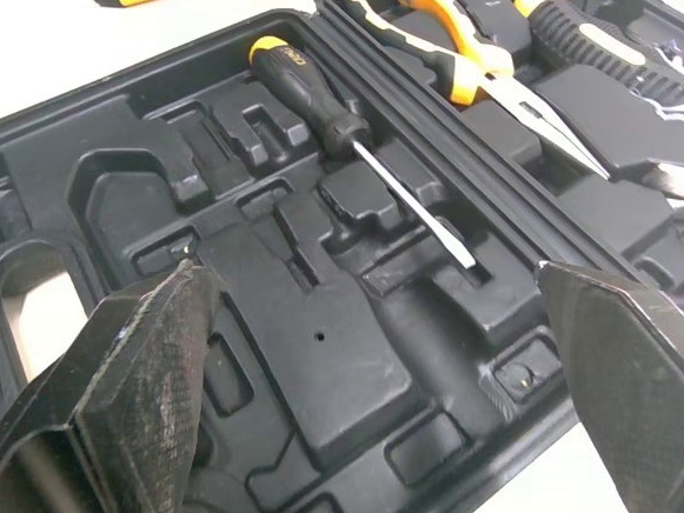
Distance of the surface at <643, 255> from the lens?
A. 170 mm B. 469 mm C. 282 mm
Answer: A. 170 mm
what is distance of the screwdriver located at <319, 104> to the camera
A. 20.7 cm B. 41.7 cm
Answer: A. 20.7 cm
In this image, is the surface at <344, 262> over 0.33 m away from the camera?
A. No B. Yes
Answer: A. No
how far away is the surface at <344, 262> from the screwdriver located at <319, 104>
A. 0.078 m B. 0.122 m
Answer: A. 0.078 m
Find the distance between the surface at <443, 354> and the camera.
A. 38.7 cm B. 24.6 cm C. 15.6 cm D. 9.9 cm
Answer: C. 15.6 cm
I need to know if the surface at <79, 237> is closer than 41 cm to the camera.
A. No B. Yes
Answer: B. Yes
